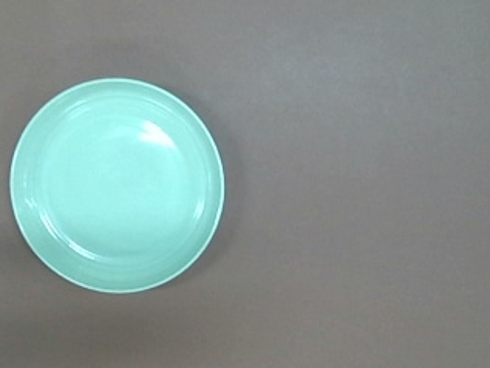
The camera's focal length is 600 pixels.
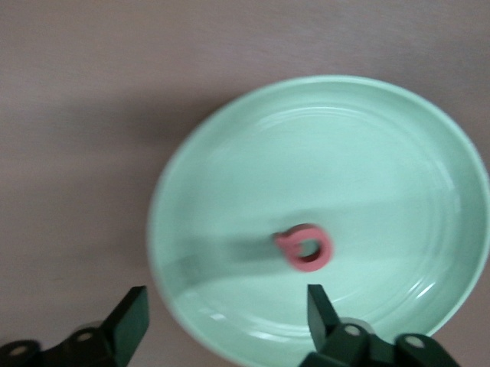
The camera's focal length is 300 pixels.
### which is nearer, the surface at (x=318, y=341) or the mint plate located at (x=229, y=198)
surface at (x=318, y=341)

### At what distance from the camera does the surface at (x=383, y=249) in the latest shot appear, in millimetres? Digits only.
196

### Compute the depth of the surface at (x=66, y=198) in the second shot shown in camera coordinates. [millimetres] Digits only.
196

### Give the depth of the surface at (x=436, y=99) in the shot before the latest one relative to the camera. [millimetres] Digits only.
585

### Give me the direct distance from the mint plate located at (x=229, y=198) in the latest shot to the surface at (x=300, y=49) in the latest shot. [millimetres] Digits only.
96

